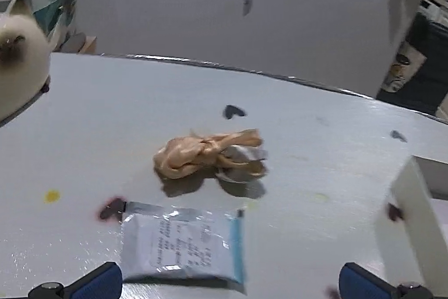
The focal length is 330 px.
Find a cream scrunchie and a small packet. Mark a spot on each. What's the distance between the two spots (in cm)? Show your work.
Cream scrunchie: at (188, 154), depth ~ 28.1 cm
Small packet: at (166, 241), depth ~ 25.0 cm
Difference across the image ~ 7.2 cm
Depth difference = 28.1 - 25.0 = 3.1 cm
Straight-line distance = sqrt(difference across the image**2 + depth difference**2) = sqrt(7.2**2 + 3.1**2) = 7.8 cm
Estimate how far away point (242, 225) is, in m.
0.283
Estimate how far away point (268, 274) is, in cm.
25.6
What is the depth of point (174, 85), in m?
0.413
